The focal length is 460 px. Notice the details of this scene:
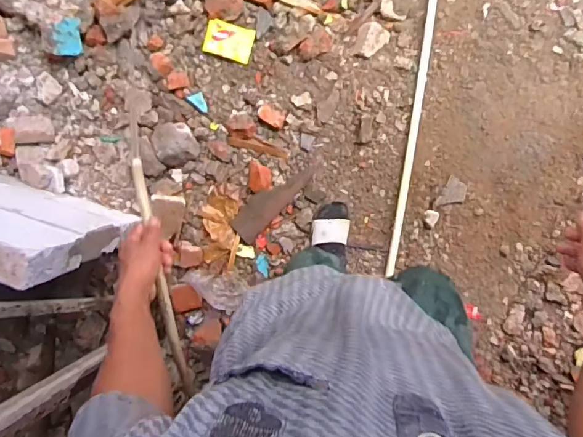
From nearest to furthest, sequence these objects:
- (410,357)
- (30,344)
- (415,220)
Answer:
1. (410,357)
2. (415,220)
3. (30,344)

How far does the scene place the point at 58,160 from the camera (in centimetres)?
136.1

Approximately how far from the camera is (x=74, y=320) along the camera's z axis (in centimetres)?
141.7

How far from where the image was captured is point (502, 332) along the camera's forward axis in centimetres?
132.7

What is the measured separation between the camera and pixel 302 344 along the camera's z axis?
0.360m

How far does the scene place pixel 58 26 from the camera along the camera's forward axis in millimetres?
1287

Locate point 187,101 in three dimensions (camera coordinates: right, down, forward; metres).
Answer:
(-0.309, -0.349, 1.340)

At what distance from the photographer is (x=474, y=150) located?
1288 millimetres

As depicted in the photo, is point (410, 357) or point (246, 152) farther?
point (246, 152)

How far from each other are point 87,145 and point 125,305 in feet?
3.041

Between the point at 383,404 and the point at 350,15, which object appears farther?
the point at 350,15

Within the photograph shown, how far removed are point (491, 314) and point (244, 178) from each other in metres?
0.806

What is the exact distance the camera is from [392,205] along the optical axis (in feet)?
4.359

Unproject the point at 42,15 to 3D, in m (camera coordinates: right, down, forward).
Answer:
(-0.738, -0.601, 1.311)

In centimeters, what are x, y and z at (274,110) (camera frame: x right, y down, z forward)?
(-5.0, -31.5, 132.3)

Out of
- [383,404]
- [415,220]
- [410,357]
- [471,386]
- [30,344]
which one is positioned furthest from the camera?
[30,344]

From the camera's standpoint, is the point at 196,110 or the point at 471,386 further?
the point at 196,110

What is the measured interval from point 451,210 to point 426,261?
0.163 meters

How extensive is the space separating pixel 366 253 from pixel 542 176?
20.54 inches

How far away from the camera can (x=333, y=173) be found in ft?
4.389

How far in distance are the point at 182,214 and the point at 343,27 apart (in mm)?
717

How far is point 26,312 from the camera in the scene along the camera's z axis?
0.994 meters

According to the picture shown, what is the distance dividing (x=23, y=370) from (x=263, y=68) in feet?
4.035
